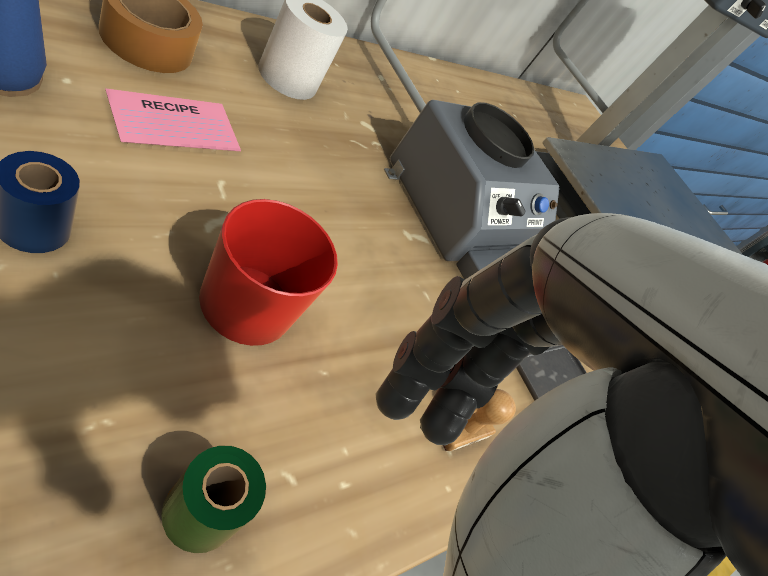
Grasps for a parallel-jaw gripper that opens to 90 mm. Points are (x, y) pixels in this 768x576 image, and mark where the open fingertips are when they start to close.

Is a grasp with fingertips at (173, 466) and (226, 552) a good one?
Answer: Yes

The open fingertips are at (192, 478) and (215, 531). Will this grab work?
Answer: No

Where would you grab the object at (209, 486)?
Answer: [[171, 461], [252, 539]]

